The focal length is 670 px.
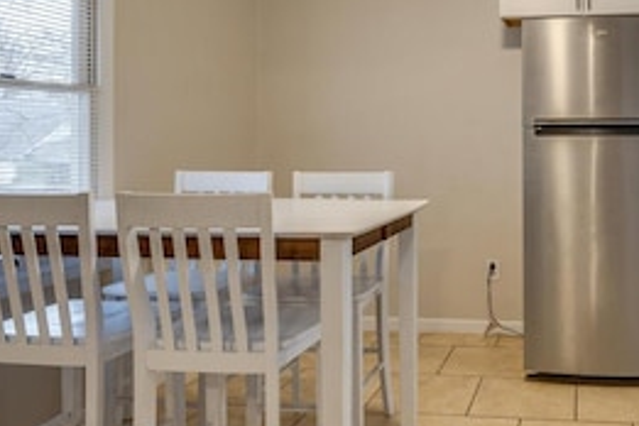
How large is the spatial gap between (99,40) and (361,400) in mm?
1899

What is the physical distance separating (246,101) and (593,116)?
2199 millimetres

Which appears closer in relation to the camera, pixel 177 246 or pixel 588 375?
pixel 177 246

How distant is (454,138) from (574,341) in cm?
147

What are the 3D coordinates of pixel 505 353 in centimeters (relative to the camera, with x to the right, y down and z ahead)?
(104, 78, 369)

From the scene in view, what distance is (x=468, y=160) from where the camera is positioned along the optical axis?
4.00m

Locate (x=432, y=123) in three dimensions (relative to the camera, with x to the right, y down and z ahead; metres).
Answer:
(0.70, -0.55, 4.07)

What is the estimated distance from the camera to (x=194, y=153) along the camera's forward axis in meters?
3.83

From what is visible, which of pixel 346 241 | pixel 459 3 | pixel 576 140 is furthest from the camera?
pixel 459 3

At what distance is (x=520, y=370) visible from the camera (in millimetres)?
3400

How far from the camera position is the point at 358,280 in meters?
2.62

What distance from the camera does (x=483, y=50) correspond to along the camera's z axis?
3880mm

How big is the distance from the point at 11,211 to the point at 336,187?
52.1 inches

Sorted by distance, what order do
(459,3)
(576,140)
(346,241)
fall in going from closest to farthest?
(346,241), (576,140), (459,3)

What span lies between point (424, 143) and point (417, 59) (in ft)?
1.69

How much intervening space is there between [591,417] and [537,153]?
1.23 m

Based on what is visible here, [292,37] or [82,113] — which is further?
[292,37]

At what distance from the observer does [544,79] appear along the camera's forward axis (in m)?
3.06

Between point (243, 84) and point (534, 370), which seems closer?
point (534, 370)

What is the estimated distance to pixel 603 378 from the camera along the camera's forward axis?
3.15m

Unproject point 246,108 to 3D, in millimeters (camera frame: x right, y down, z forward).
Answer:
(-404, -653, 4342)

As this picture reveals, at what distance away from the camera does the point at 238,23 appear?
419cm

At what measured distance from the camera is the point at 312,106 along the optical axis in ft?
14.3
